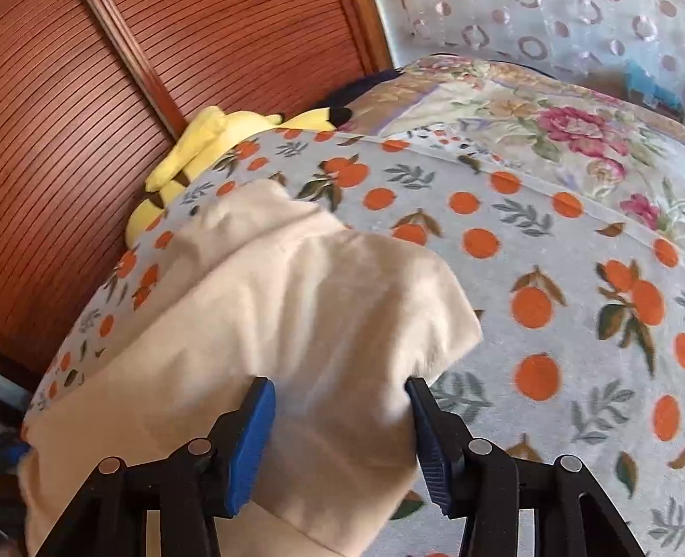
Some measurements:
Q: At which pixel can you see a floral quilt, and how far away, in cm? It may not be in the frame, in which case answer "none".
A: [573, 122], 56.2 cm
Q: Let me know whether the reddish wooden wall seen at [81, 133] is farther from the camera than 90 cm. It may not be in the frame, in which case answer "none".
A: No
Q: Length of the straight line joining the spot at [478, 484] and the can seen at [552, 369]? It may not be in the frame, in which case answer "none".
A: none
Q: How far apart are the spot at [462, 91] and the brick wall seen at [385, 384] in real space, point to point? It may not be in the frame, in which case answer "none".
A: none
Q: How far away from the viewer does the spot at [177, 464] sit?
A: Around 6.6 cm
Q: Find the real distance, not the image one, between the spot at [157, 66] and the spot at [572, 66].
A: Around 195.8 cm
